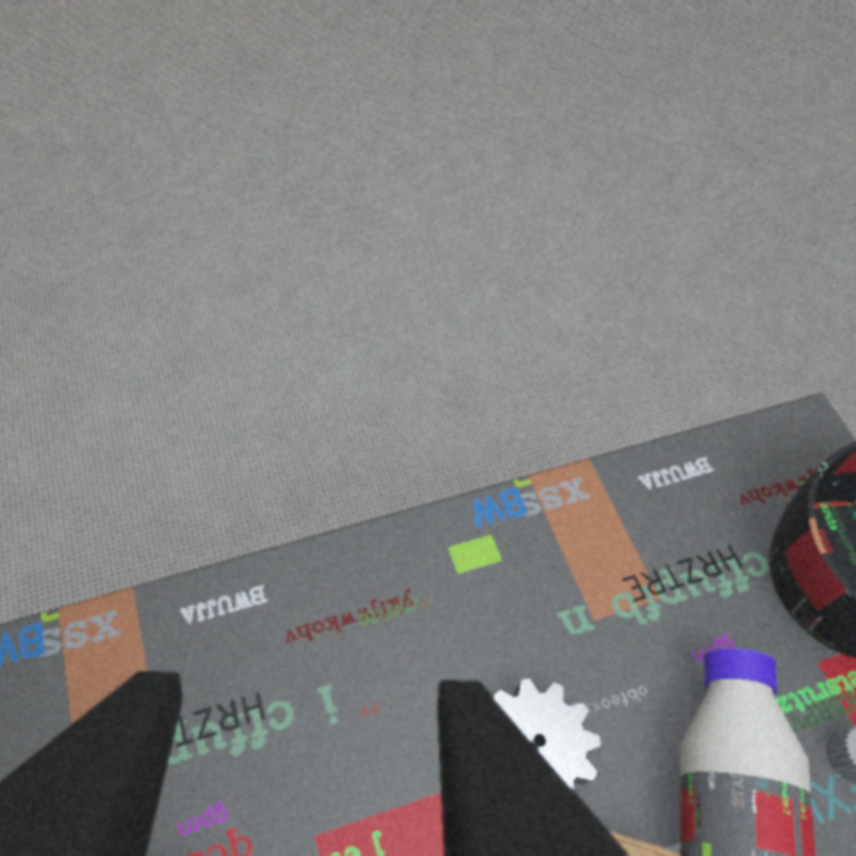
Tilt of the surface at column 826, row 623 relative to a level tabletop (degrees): 82°
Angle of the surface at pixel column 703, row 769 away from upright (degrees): 30°
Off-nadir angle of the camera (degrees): 31°
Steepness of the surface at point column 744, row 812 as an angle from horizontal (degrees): 22°
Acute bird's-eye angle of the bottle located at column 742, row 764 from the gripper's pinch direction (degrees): 80°
